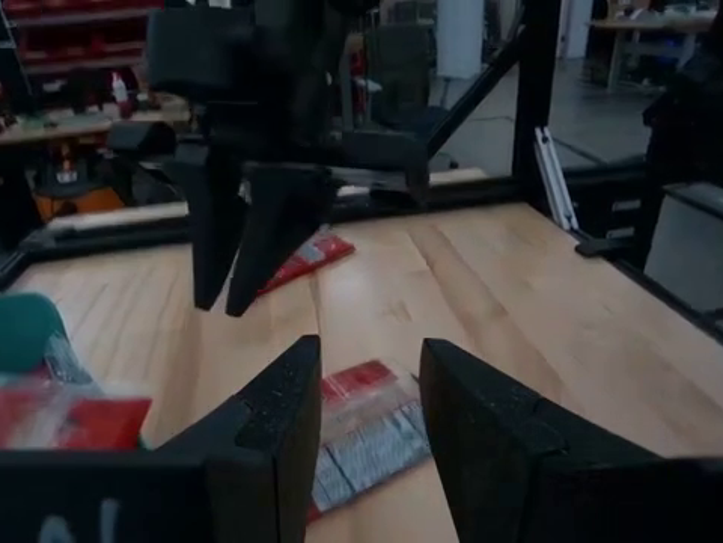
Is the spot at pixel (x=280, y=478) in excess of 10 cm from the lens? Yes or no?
No

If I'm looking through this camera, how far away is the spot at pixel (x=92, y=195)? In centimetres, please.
244.4 cm

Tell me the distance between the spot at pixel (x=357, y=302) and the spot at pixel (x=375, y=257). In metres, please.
0.103 m

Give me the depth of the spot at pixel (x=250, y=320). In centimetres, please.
48.3 cm

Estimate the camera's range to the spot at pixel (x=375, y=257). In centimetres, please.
59.0 cm

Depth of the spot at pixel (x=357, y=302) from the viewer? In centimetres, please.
50.2 cm

